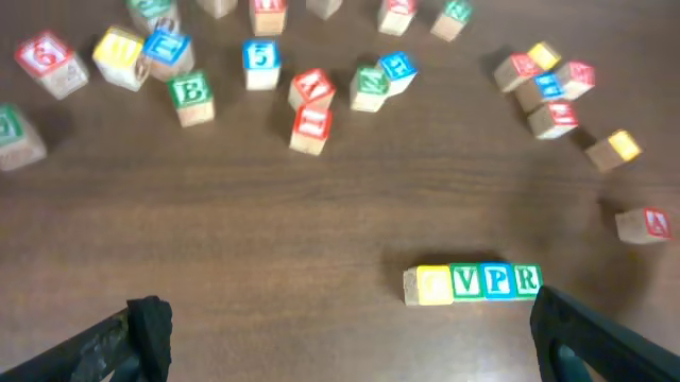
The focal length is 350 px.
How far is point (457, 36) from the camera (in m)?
0.43
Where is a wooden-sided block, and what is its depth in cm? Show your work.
Pixel: (617, 149)
Opposite edges: (606, 139), (620, 163)
Apparent span = √((620 − 606)² + (163 − 139)²) = 28 px
Actual span ≈ 3.1 cm
Distance from the camera = focal length × actual span / apparent span = 350 × 3.1 / 28 = 38.8 cm
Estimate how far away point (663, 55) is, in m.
0.52
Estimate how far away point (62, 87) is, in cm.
28.9
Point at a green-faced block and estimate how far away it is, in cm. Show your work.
Pixel: (189, 88)
Opposite edges: (171, 95), (207, 85)
Apparent span = √((207 − 171)² + (95 − 85)²) = 37 px
Actual span ≈ 3.0 cm
Distance from the camera = focal length × actual span / apparent span = 350 × 3.0 / 37 = 28.4 cm
